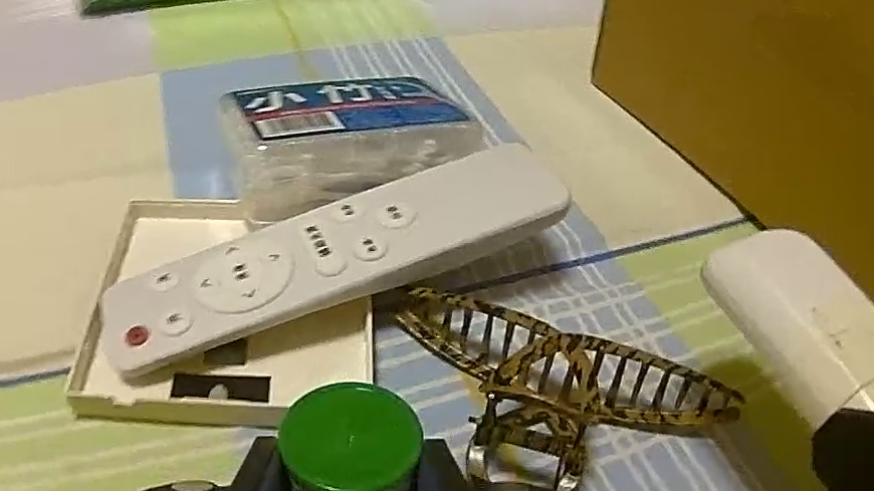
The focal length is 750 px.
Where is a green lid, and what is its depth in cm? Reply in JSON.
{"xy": [347, 440], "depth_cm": 14.6}
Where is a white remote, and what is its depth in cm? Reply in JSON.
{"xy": [413, 227], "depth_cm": 22.1}
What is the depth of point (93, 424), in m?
0.198
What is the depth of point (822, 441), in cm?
12.9
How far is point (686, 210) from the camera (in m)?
0.281
